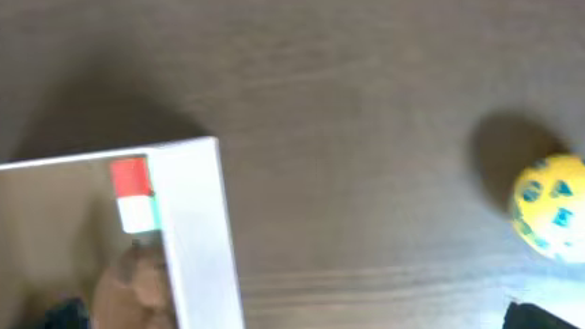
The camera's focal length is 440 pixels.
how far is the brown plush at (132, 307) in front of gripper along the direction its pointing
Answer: Something like 15.2 centimeters.
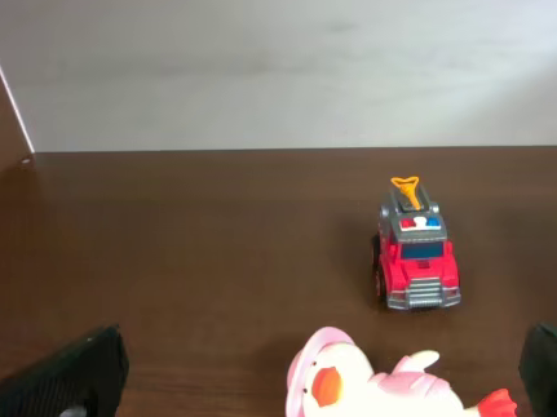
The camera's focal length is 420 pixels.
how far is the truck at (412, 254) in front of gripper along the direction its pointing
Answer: Something like 20.5 centimeters.
